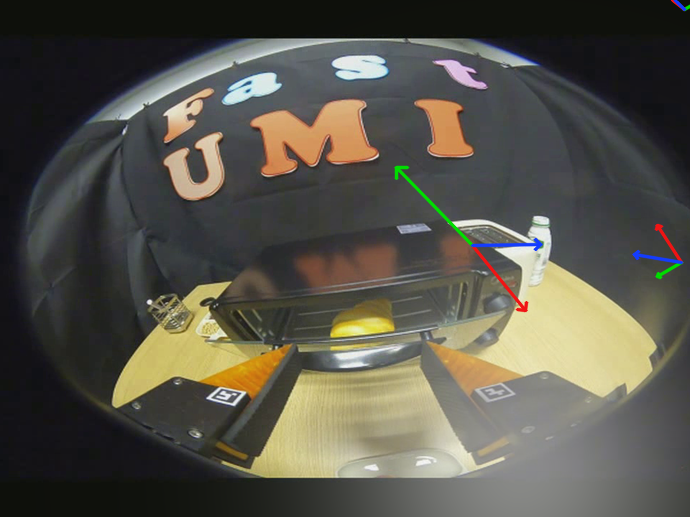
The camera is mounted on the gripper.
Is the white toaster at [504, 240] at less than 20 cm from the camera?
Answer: No.
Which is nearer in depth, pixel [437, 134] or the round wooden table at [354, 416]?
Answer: The round wooden table at [354, 416].
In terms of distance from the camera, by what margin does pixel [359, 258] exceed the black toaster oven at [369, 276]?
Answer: 5.8 cm.
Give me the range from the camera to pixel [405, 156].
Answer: 70.0 cm.
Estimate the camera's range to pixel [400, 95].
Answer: 57.9 cm.
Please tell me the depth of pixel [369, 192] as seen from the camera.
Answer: 77.8 cm.
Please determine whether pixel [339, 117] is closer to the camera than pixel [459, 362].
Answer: No.
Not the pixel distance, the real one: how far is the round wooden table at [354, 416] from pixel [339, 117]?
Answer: 85.5 cm.
